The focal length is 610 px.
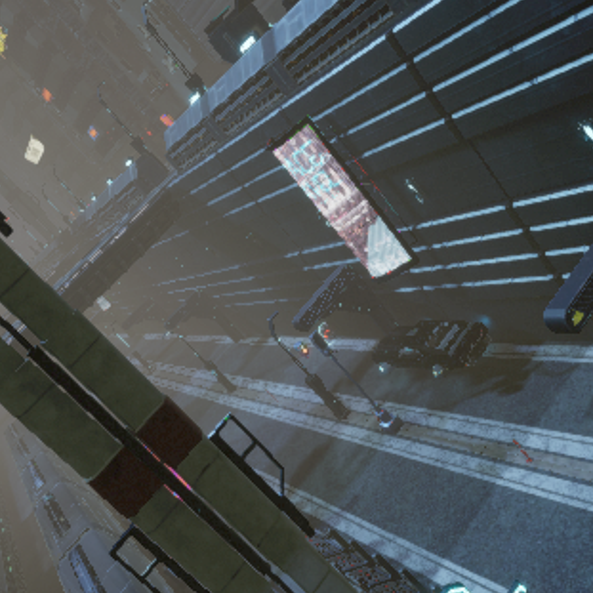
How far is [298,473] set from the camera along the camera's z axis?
1024 inches

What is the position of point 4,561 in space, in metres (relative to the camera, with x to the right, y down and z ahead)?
(-18.28, 16.61, 35.10)

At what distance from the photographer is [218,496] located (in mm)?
12057

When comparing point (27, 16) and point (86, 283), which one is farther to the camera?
point (27, 16)

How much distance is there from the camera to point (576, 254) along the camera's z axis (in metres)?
18.7

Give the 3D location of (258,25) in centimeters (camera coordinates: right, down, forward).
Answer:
(-179, -1116, 2606)

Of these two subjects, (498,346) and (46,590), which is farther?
(46,590)

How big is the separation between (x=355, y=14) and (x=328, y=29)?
3.28 ft

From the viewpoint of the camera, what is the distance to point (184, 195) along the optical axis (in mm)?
33153

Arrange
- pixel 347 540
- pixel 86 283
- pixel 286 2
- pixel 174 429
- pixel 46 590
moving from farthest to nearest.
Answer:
pixel 46 590 > pixel 86 283 > pixel 286 2 > pixel 347 540 > pixel 174 429

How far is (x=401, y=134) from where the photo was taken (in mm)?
19509

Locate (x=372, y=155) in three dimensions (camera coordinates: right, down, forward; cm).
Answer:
(233, -456, 2090)

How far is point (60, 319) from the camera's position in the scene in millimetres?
10716

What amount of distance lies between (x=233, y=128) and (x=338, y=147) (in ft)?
19.9

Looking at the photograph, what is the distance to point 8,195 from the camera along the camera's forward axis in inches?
2950

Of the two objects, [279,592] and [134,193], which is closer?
[279,592]

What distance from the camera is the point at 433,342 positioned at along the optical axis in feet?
83.0

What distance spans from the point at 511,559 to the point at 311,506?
8.75 m

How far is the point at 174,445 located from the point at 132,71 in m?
50.1

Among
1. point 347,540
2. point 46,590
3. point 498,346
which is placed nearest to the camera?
point 347,540

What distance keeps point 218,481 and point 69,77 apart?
172ft

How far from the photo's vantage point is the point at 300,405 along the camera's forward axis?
30.6 metres

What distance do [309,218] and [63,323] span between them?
56.0 ft
